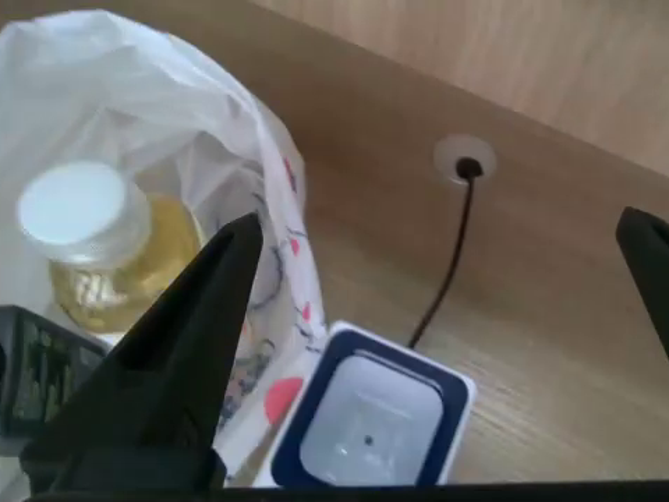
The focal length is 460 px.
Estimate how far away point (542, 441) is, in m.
0.306
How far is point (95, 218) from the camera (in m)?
0.165
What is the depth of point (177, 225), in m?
0.198
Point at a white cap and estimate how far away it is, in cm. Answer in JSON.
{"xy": [85, 216], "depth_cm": 16.4}
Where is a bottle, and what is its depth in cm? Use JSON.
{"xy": [116, 237], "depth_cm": 16.9}
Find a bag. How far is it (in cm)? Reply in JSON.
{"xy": [88, 88], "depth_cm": 30.6}
